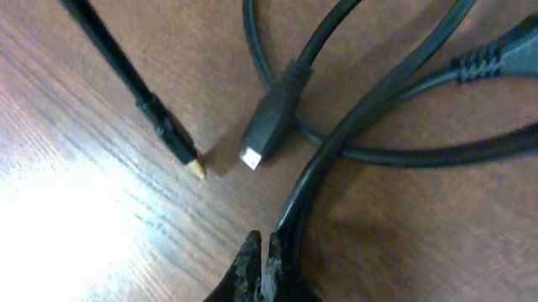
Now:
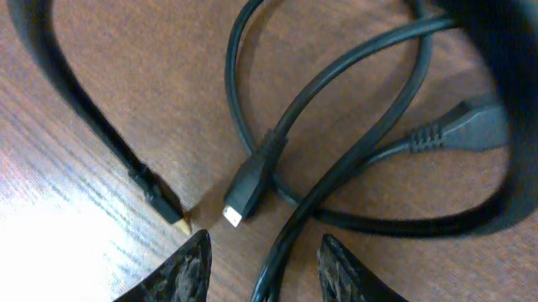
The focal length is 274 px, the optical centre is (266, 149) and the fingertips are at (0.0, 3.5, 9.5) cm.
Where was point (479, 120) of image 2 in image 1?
out of view
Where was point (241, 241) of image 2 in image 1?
[259, 186]
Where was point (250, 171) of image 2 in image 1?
[271, 106]
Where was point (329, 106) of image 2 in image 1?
[359, 36]
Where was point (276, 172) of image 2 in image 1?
[299, 109]
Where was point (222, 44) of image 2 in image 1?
out of view
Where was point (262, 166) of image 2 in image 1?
[284, 100]
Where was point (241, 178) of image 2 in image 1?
[260, 115]
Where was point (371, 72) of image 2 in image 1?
out of view
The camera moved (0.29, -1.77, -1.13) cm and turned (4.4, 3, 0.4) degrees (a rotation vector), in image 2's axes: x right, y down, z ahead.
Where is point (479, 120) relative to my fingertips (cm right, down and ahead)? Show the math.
Match in image 1: out of view, so can't triangulate
Estimated depth ~ 10.0 cm
Right of the camera = (x - centre x) * depth / focal length = (479 - 266) * 10.0 / 274 = 7.8 cm
Down from the camera = (y - centre y) * depth / focal length = (120 - 149) * 10.0 / 274 = -1.1 cm
From the fingertips = (right, down, depth) - fingertips = (7.8, -1.1, 10.0) - (0.0, 3.5, 9.5) = (7.8, -4.6, 0.5) cm
Would the fingertips close on that exact spot? no
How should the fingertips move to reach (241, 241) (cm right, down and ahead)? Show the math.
Match in image 1: (259, 186)
Lens distortion: small
Corrected for the turn = (259, 186) rotated by (-4.4, -3, -0.4) degrees = (245, 208)
Parallax in y = 208 - 241 = -33 px
Pixels from centre = 208 - 149 = 59 px
Depth = (focal length * move down - pixels from centre * move ahead) / parallax = (274 * (-1.77) - 59 * (-1.13)) / (-33) = (-484.98 - (-66.67)) / (-33) = -418.31 / (-33) = 12.7 cm
Right of the camera = (x - centre x) * depth / focal length = (241 - 266) * 12.7 / 274 = -1.2 cm
Down from the camera = (y - centre y) * depth / focal length = (241 - 149) * 12.7 / 274 = 4.3 cm
From the fingertips = (right, down, depth) - fingertips = (-1.2, 4.3, 12.7) - (0.0, 3.5, 9.5) = (-1.2, 0.8, 3.2) cm
Would the fingertips close on that exact spot? no
